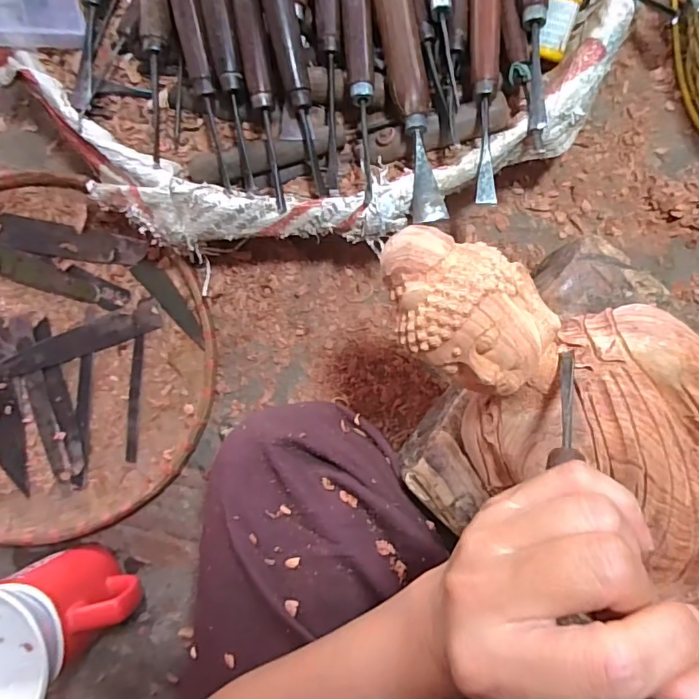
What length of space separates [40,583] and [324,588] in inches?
9.04

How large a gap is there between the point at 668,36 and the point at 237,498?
1.563 ft

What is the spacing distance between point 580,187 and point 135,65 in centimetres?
35.3

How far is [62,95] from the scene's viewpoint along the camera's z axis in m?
0.377

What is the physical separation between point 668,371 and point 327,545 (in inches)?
8.05

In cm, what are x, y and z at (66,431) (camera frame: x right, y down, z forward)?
(-23.7, 6.9, 45.0)

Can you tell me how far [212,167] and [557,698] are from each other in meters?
0.354

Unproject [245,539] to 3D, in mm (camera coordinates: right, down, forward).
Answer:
(-62, 115, 317)

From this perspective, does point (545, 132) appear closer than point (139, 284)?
Yes

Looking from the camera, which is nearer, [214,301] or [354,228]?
[354,228]

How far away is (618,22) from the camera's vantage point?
33.1 cm

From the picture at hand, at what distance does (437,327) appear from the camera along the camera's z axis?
0.752ft

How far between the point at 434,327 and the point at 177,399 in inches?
11.21

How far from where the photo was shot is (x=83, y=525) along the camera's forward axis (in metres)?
0.436

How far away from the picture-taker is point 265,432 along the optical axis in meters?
0.332

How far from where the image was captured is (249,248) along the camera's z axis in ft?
1.432

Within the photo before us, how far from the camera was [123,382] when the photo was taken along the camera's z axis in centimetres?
44.8

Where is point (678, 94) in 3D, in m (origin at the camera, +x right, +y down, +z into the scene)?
(0.264, -0.204, 0.397)

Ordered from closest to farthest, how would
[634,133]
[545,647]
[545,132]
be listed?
1. [545,647]
2. [545,132]
3. [634,133]

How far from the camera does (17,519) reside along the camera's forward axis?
0.460m

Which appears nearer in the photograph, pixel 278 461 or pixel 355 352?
pixel 278 461

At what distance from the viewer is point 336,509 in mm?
308

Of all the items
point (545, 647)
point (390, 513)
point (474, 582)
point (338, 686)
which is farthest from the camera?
point (390, 513)
